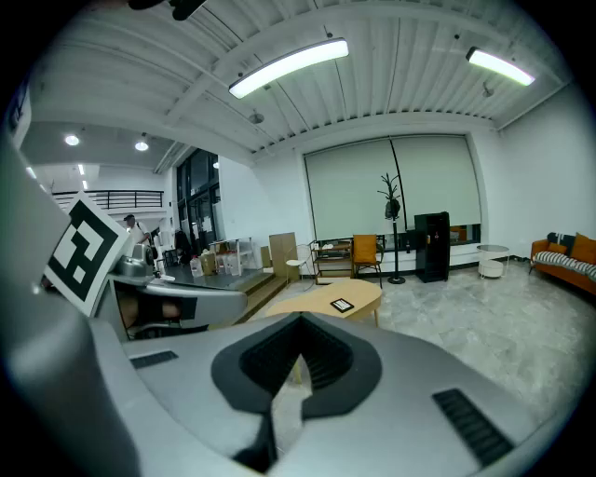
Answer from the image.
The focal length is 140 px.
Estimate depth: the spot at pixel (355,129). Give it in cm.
About 211.6cm

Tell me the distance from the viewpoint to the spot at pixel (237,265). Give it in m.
About 2.808m

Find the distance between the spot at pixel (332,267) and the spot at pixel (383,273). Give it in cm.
About 97.2cm

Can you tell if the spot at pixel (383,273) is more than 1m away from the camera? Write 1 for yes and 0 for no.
1

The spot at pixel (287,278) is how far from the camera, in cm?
About 277.7cm

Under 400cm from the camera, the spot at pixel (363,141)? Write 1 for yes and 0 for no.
1

